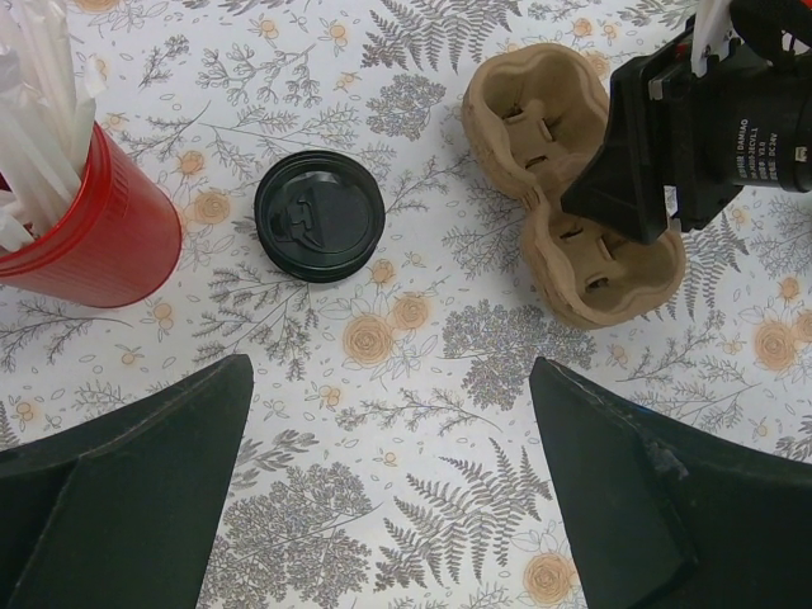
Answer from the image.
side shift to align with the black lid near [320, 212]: 6 centimeters to the left
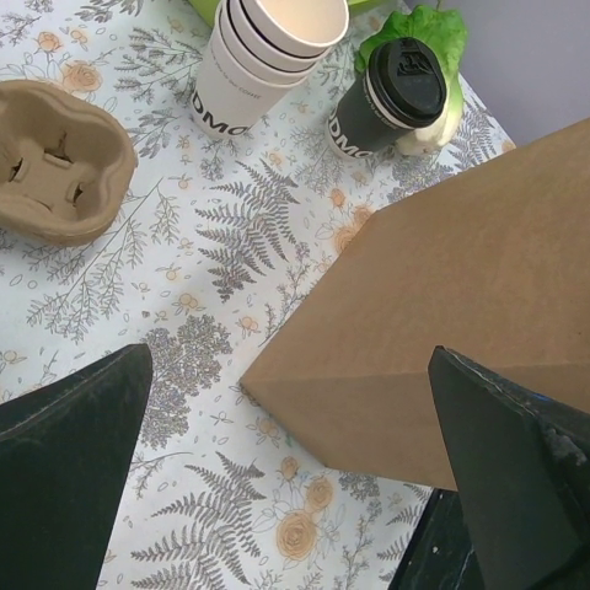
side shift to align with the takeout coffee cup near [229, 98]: 6 centimeters to the left
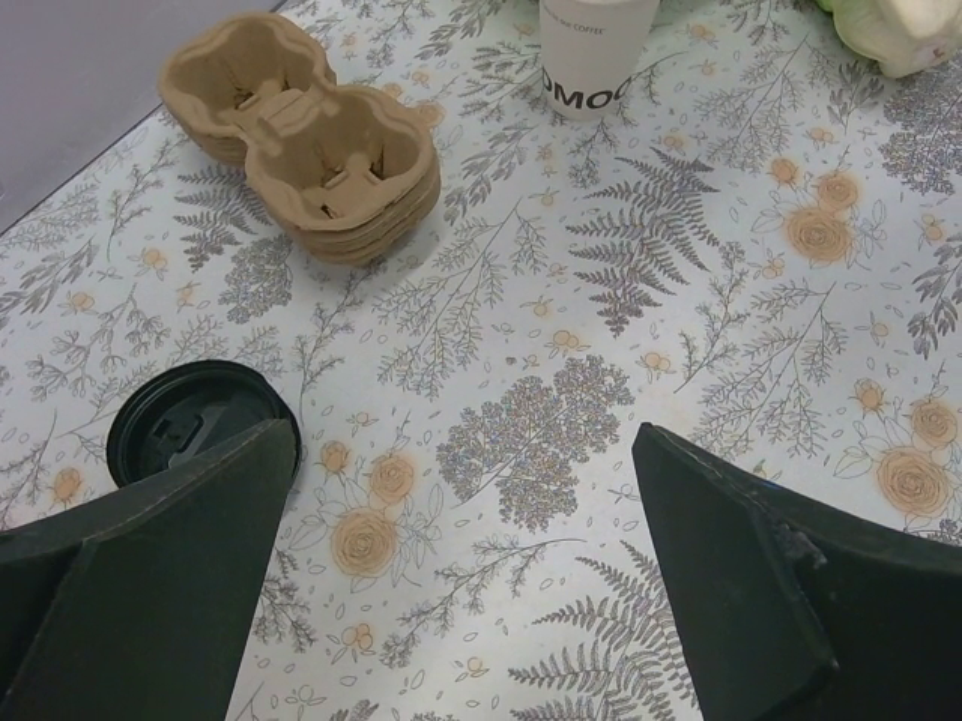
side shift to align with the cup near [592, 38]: 8 centimeters to the right
